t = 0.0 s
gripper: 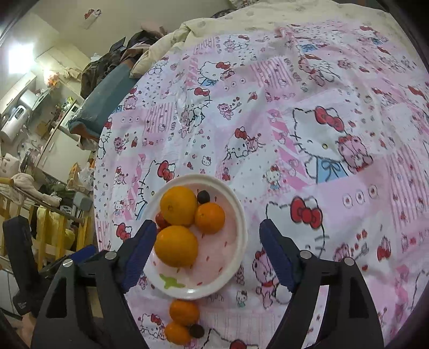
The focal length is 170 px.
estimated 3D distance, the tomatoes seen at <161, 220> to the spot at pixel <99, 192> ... 276 millimetres
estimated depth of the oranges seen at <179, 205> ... 230 millimetres
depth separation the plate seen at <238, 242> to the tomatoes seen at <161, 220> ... 65 millimetres
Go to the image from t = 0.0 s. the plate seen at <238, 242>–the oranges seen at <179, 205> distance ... 96 millimetres
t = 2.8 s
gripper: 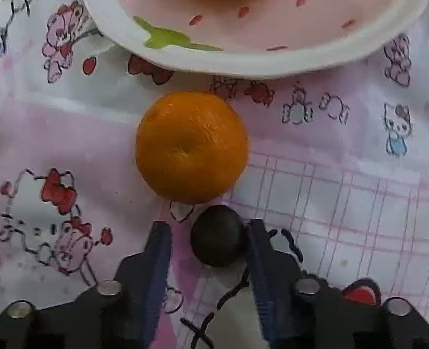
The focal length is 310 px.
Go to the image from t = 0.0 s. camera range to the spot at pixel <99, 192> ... 402 millimetres
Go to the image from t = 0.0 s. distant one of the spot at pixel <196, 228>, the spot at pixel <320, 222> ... The spot at pixel <196, 228>
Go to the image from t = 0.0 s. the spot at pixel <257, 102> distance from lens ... 276 millimetres
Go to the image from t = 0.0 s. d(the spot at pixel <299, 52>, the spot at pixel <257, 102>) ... 173 millimetres
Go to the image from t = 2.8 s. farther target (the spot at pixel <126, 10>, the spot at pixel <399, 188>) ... The spot at pixel <126, 10>
